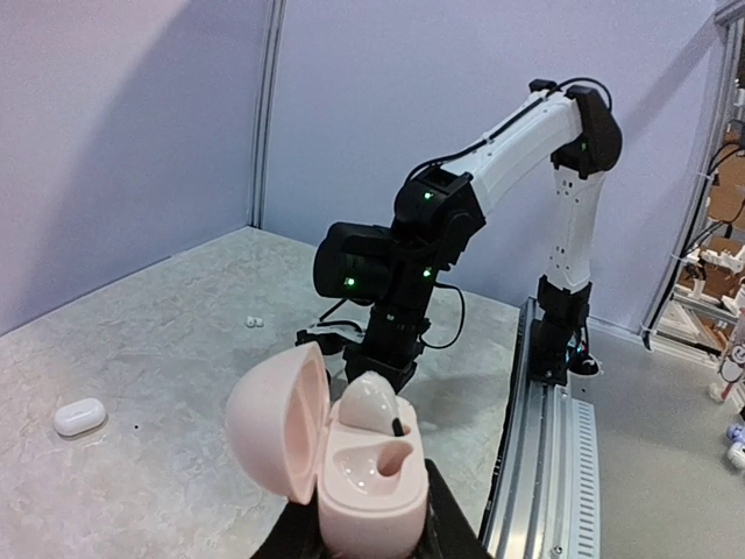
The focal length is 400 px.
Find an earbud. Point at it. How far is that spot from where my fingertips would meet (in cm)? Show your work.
Where the fingertips would meet: at (370, 478), depth ≈ 9.3 cm
Earbud: at (368, 407), depth ≈ 8.4 cm
Ahead = object depth − fingertip depth = 8.4 − 9.3 = -0.9 cm
Right of the fingertips ≈ -0.1 cm
Down from the fingertips ≈ -2.3 cm
Straight-line distance = √(ahead² + right² + down²) = √((-0.9)² + (-0.1)² + (-2.3)²) = 2.5 cm
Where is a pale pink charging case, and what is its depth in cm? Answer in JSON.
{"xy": [291, 443], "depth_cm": 6.8}
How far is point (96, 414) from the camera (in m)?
0.355
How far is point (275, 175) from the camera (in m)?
1.004
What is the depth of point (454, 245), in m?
0.368
